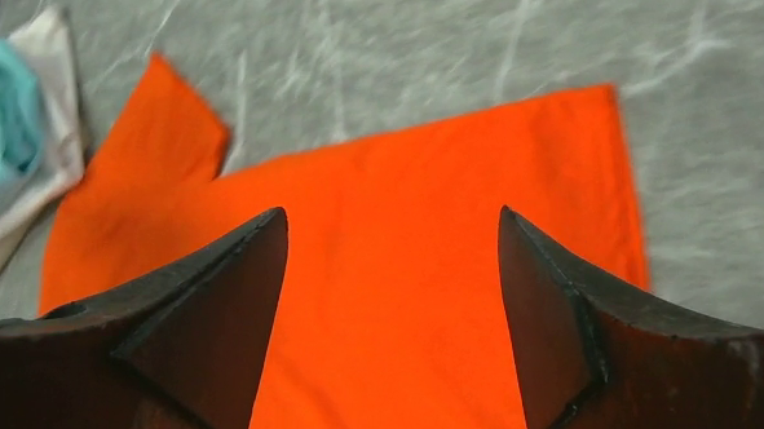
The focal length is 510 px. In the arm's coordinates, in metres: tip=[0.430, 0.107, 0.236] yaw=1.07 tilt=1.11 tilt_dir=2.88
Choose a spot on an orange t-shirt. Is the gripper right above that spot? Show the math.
Orange t-shirt: at (388, 374)
Spot straight below the gripper: (546, 236)
Offset right in the picture ≈ -0.120 m
Offset up in the picture ≈ -0.100 m
Picture right, in the arm's axes = (cos(yaw), sin(yaw)) = (cos(1.07), sin(1.07)) = (0.480, 0.877)
Picture up, in the arm's axes = (-sin(yaw), cos(yaw)) = (-0.877, 0.480)
Move = offset right · picture right + offset up · picture up = -0.120 · (0.480, 0.877) + (-0.100) · (-0.877, 0.480) = (0.030, -0.153) m
New position = tip + move = (0.430, 0.107) + (0.030, -0.153) = (0.460, -0.046) m
Length of the move = √(0.030² + (-0.153)²) = 0.156 m
Lined up (within 0.02 m)? 0.156 ≥ 0.02, so no
